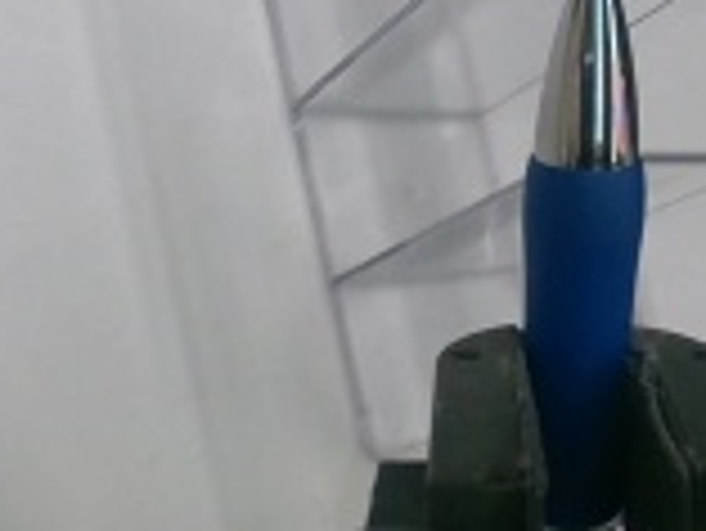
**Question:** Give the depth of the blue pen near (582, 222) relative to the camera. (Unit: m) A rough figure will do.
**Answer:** 0.09 m, roughly.

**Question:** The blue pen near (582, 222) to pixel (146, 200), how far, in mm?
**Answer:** About 135 mm apart.

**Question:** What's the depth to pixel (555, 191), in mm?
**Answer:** The camera is 91 mm from pixel (555, 191).

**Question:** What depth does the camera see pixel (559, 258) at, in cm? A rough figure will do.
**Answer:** Looks like 9 cm.

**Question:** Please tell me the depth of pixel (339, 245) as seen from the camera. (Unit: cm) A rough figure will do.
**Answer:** Somewhere near 23 cm.

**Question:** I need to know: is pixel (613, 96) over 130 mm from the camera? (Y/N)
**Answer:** N

